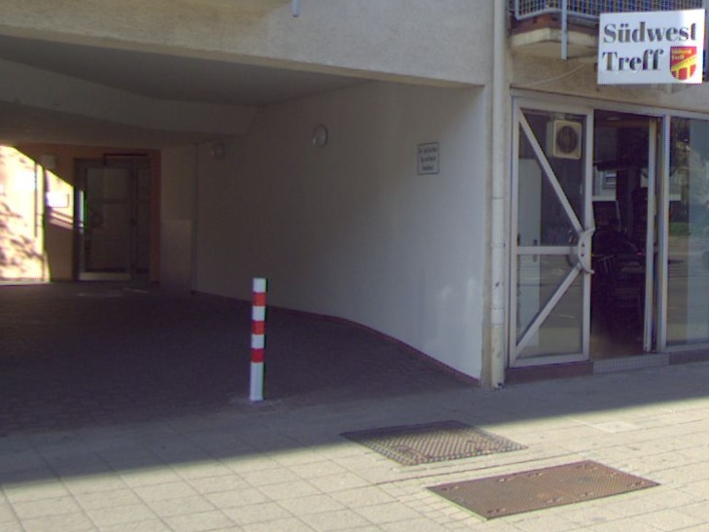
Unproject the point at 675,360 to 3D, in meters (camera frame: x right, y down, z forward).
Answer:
(3.35, 0.96, 9.73)

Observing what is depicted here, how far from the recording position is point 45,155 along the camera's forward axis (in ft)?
60.1

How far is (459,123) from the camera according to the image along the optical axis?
348 inches

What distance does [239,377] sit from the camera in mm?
8393

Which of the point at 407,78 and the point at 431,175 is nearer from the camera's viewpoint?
the point at 407,78

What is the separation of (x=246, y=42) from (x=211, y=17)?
31 cm

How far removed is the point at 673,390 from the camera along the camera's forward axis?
8.12m

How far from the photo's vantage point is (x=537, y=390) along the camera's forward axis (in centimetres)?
821

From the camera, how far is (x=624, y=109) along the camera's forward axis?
10.2m

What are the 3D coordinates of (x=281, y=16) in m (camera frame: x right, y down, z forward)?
(-0.54, -1.86, 7.59)

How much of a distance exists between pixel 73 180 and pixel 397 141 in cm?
1003

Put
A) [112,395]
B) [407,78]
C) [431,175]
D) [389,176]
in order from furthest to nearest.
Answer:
[389,176], [431,175], [407,78], [112,395]

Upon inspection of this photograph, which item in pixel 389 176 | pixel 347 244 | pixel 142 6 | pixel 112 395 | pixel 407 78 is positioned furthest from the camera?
pixel 347 244

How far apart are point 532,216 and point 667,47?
2.91 metres

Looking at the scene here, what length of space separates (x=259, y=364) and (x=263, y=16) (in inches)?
117

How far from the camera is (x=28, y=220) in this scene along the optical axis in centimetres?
1853

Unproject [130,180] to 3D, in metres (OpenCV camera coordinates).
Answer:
(-4.47, -1.70, 20.76)

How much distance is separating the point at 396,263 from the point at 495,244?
165 centimetres

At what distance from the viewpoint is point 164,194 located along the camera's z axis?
1633 cm

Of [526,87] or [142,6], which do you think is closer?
[142,6]

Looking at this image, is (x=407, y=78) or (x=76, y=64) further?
(x=76, y=64)

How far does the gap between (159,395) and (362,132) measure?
392 centimetres

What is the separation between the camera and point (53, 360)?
28.1 ft
